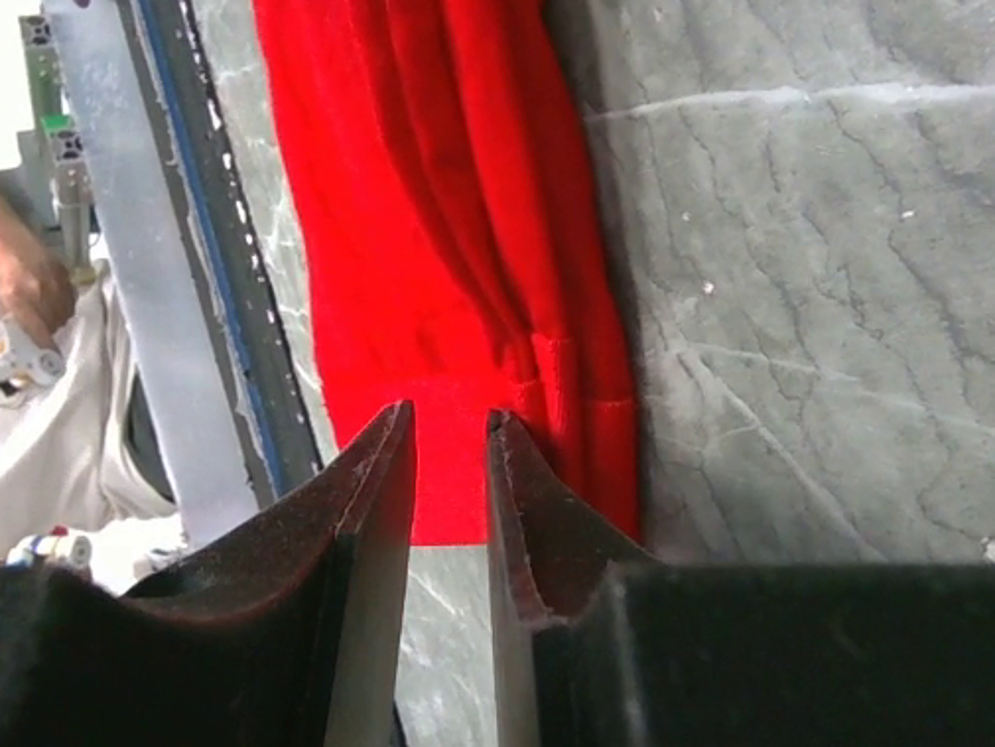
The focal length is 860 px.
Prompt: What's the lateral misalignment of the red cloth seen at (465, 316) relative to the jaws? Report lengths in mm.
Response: right 3 mm

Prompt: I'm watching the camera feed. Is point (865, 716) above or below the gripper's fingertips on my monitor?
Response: below

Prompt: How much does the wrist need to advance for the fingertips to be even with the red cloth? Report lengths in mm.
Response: 18 mm

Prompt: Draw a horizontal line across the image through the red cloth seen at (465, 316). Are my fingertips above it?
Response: no

